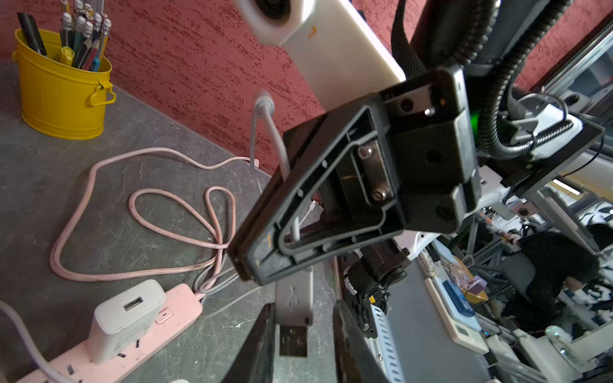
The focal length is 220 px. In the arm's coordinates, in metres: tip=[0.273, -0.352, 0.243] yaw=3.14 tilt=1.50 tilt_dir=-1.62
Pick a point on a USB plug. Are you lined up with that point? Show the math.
USB plug: pixel (293, 296)
Spot straight below the gripper: (304, 311)
Error right in the picture ≈ -0.009 m
Error up in the picture ≈ 0.001 m
Picture right, in the arm's axes = (cos(yaw), sin(yaw)) = (cos(3.14), sin(3.14)) = (-1.000, 0.002)
Picture up, in the arm's axes = (-sin(yaw), cos(yaw)) = (-0.002, -1.000)
Move = error right · picture right + error up · picture up = -0.009 · (-1.000, 0.002) + 0.001 · (-0.002, -1.000) = (0.009, -0.001) m
Target = tip + move = (0.273, -0.352) + (0.009, -0.001) = (0.282, -0.353) m
Distance to move = √(0.009² + (-0.001)²) = 0.009 m
Lined up (within 0.02 m)? 0.009 < 0.02, so yes
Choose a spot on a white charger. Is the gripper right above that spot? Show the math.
White charger: pixel (126, 315)
Spot straight below the gripper: (304, 311)
Error right in the picture ≈ -0.082 m
Error up in the picture ≈ 0.044 m
Picture right, in the arm's axes = (cos(yaw), sin(yaw)) = (cos(3.14), sin(3.14)) = (-1.000, 0.002)
Picture up, in the arm's axes = (-sin(yaw), cos(yaw)) = (-0.002, -1.000)
Move = error right · picture right + error up · picture up = -0.082 · (-1.000, 0.002) + 0.044 · (-0.002, -1.000) = (0.082, -0.044) m
Target = tip + move = (0.273, -0.352) + (0.082, -0.044) = (0.355, -0.396) m
Distance to move = √(0.082² + (-0.044)²) = 0.093 m
Lined up (within 0.02 m)? 0.093 ≥ 0.02, so no
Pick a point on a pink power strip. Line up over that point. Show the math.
Pink power strip: pixel (180, 300)
Spot straight below the gripper: (304, 311)
Error right in the picture ≈ -0.049 m
Error up in the picture ≈ 0.100 m
Picture right, in the arm's axes = (cos(yaw), sin(yaw)) = (cos(3.14), sin(3.14)) = (-1.000, 0.002)
Picture up, in the arm's axes = (-sin(yaw), cos(yaw)) = (-0.002, -1.000)
Move = error right · picture right + error up · picture up = -0.049 · (-1.000, 0.002) + 0.100 · (-0.002, -1.000) = (0.049, -0.100) m
Target = tip + move = (0.273, -0.352) + (0.049, -0.100) = (0.322, -0.452) m
Distance to move = √(0.049² + (-0.100)²) = 0.111 m
Lined up to begin with (within 0.02 m)? 0.111 ≥ 0.02, so no
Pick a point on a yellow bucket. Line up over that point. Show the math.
Yellow bucket: pixel (63, 95)
Spot straight below the gripper: (304, 311)
Error right in the picture ≈ -0.316 m
Error up in the picture ≈ 0.274 m
Picture right, in the arm's axes = (cos(yaw), sin(yaw)) = (cos(3.14), sin(3.14)) = (-1.000, 0.002)
Picture up, in the arm's axes = (-sin(yaw), cos(yaw)) = (-0.002, -1.000)
Move = error right · picture right + error up · picture up = -0.316 · (-1.000, 0.002) + 0.274 · (-0.002, -1.000) = (0.315, -0.275) m
Target = tip + move = (0.273, -0.352) + (0.315, -0.275) = (0.588, -0.627) m
Distance to move = √(0.315² + (-0.275)²) = 0.418 m
Lined up to begin with (within 0.02 m)? 0.418 ≥ 0.02, so no
